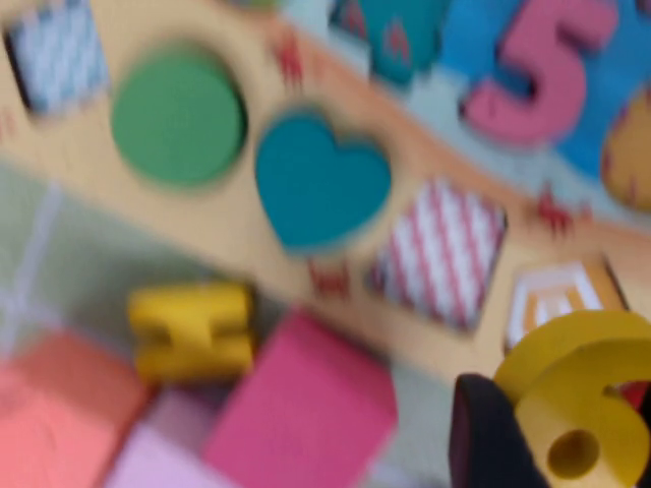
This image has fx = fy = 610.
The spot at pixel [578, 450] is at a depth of twelve centimetres.
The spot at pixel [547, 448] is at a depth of eleven centimetres.
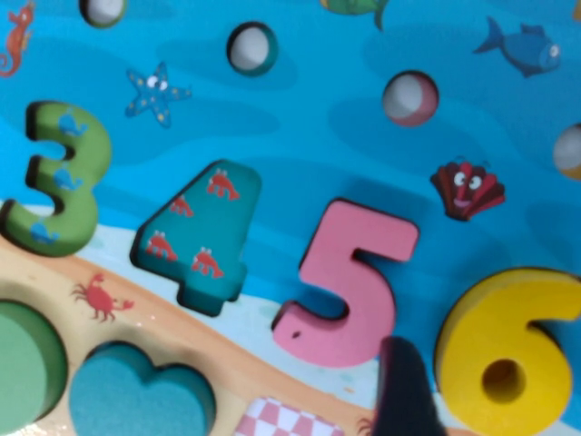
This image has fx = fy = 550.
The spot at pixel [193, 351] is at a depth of fourteen centimetres.
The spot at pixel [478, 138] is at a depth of twelve centimetres.
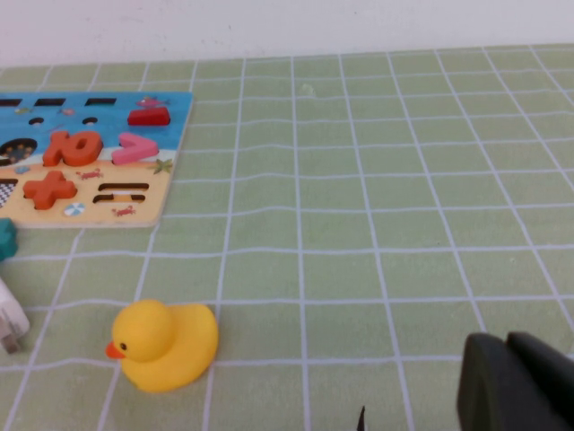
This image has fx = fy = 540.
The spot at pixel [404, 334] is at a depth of twenty-nine centimetres.
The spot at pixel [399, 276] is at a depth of thirty-two centimetres.
